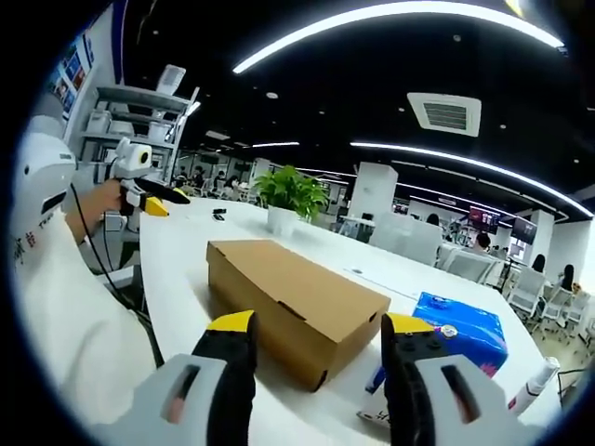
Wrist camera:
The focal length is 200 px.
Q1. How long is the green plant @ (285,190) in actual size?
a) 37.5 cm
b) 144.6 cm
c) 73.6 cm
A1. a

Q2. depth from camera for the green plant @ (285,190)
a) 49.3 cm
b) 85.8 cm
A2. b

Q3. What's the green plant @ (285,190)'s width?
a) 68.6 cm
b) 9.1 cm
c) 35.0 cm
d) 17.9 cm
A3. d

